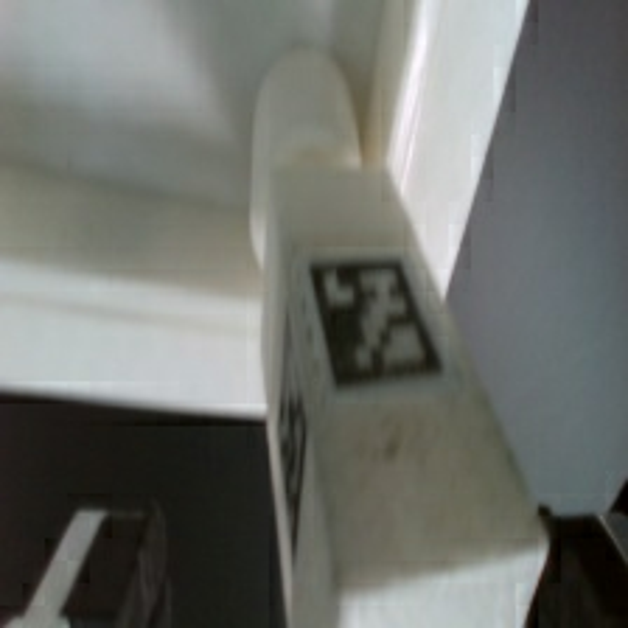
At what distance from the camera does the point at 382,141 appear?
0.122 m
At what distance from the camera does the point at 304,281 appear?
0.084 m
At what distance from the camera does the point at 68,99 appear?
0.131 m
At what distance from the camera does the point at 424,178 appear?
0.121 m
At what distance from the camera does the point at 161,494 appear?
0.209 m
At what distance from the camera does the point at 377,441 appear?
0.068 m
